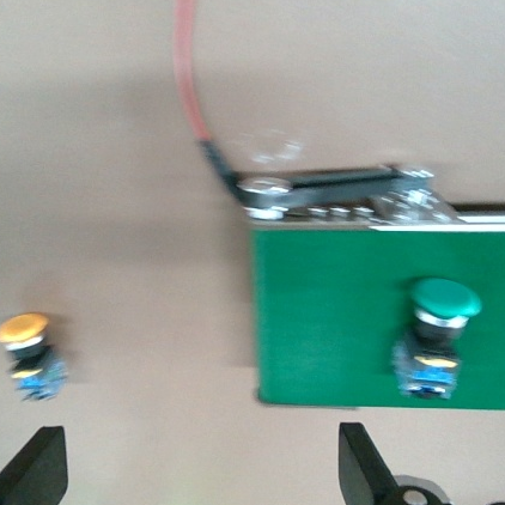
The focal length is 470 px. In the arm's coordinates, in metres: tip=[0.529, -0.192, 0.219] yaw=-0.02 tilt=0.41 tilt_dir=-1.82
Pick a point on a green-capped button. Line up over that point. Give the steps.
Green-capped button: pixel (442, 297)
Going straight down, the gripper lands at: (249, 203)
Offset right in the picture: about 0.130 m
Offset up in the picture: about -0.029 m
Picture right, in the arm's axes = (cos(yaw), sin(yaw)) = (cos(-0.02), sin(-0.02)) = (1.000, -0.020)
Picture up, in the arm's axes = (-sin(yaw), cos(yaw)) = (0.020, 1.000)
Move = offset right * picture right + offset up * picture up = 0.130 * (1.000, -0.020) + (-0.029) * (0.020, 1.000) = (0.129, -0.032) m
Goal = tip + move = (0.529, -0.192) + (0.129, -0.032) = (0.658, -0.224) m
Length of the move = sqrt(0.129^2 + (-0.032)^2) = 0.133 m
Lined up already (within 0.02 m)? 0.133 >= 0.02, so no
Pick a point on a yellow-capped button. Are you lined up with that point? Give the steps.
Yellow-capped button: pixel (22, 327)
Going straight down, the gripper lands at: (249, 203)
Offset right in the picture: about -0.205 m
Offset up in the picture: about -0.115 m
Picture right, in the arm's axes = (cos(yaw), sin(yaw)) = (cos(-0.02), sin(-0.02)) = (1.000, -0.020)
Picture up, in the arm's axes = (-sin(yaw), cos(yaw)) = (0.020, 1.000)
Move = offset right * picture right + offset up * picture up = -0.205 * (1.000, -0.020) + (-0.115) * (0.020, 1.000) = (-0.207, -0.111) m
Goal = tip + move = (0.529, -0.192) + (-0.207, -0.111) = (0.322, -0.303) m
Length of the move = sqrt((-0.207)^2 + (-0.111)^2) = 0.235 m
Lined up (within 0.02 m)? 0.235 >= 0.02, so no
